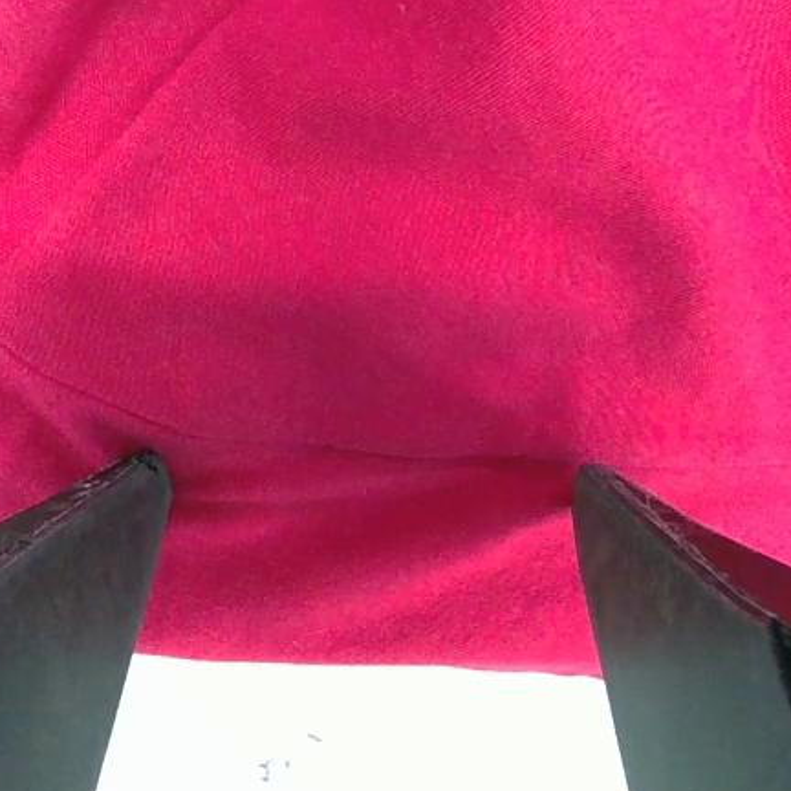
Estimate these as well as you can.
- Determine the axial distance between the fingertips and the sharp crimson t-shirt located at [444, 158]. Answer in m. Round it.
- 0.03 m
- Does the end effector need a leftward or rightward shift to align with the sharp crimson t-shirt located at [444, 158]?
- Right
